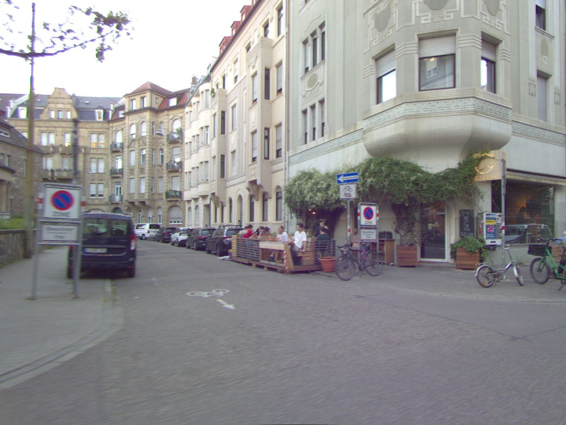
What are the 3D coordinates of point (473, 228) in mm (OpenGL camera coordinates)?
(6409, -525, -11442)

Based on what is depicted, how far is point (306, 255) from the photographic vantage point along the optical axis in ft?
37.9

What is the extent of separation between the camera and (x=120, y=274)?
1015cm

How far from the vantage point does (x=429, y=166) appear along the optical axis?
37.3 feet

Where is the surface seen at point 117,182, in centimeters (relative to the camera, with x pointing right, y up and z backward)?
(-2428, 415, -5252)

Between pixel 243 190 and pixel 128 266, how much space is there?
16138 mm

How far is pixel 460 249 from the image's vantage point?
35.7 ft

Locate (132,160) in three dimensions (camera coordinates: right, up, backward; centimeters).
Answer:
(-2069, 688, -4895)

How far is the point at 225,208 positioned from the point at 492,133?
22.4 metres

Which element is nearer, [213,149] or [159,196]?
[213,149]

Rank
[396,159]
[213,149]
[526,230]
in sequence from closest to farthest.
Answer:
[396,159] < [526,230] < [213,149]

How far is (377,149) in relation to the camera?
40.8 feet

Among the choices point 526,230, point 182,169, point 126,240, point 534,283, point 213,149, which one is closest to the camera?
point 534,283

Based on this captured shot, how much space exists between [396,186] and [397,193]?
22 centimetres

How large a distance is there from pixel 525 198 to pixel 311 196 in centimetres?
1563

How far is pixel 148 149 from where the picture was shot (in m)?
47.3

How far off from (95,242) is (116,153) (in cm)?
4834

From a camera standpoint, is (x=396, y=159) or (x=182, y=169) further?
(x=182, y=169)

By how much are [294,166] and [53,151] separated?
48289 millimetres

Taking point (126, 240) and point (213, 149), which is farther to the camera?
point (213, 149)

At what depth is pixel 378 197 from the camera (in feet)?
42.2

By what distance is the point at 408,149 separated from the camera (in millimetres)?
11458

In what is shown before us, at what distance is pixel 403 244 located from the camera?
37.4ft
